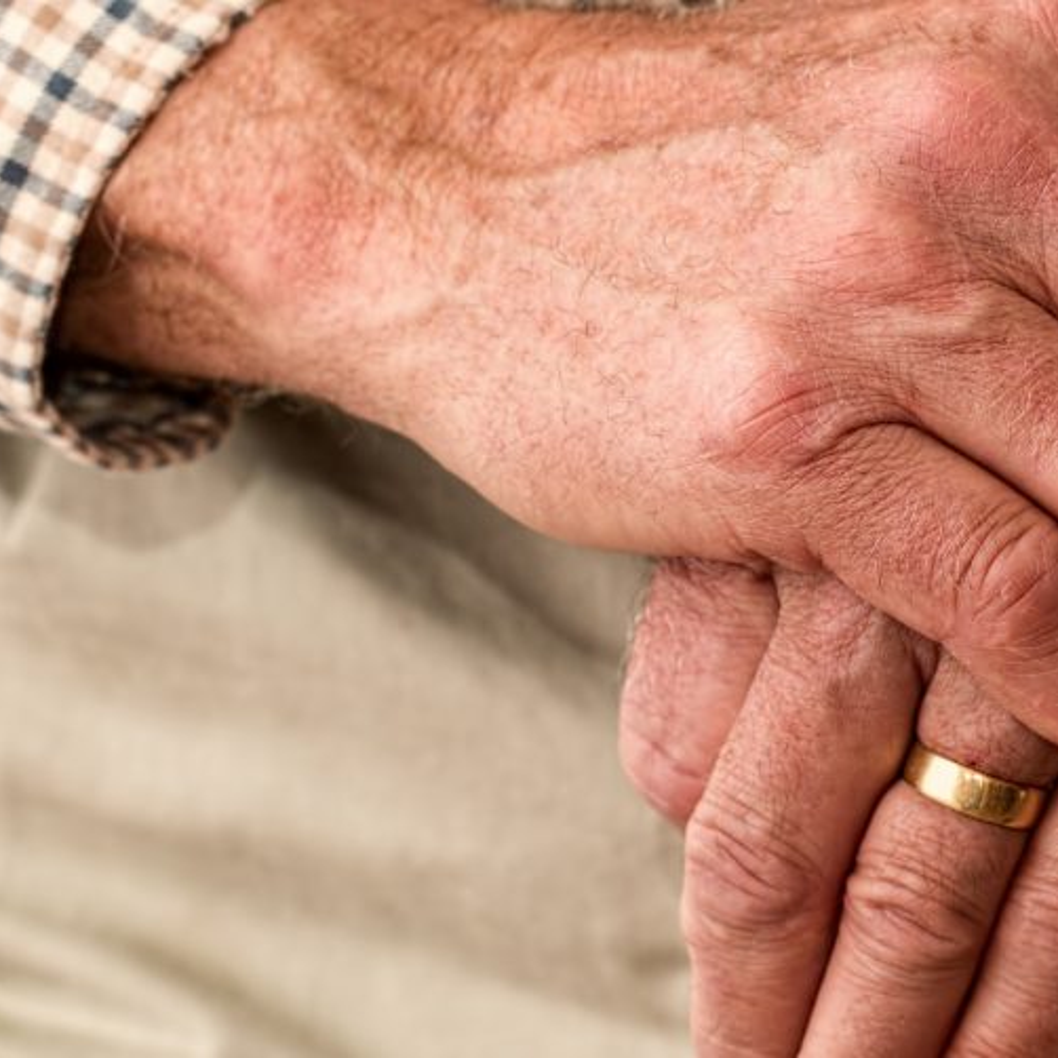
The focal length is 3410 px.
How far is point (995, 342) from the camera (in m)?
0.509
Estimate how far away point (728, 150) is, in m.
0.526
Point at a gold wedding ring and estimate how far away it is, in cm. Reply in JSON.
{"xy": [972, 791], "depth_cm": 53.4}
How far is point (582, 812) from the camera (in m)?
0.623
